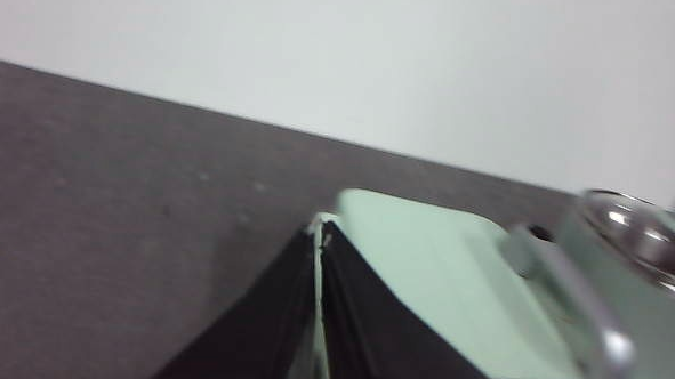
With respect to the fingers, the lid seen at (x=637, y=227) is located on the right.
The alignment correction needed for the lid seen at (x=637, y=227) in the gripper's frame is 10.7 in to the right and 6.9 in down.
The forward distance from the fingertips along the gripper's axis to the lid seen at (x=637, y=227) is 11.0 in.
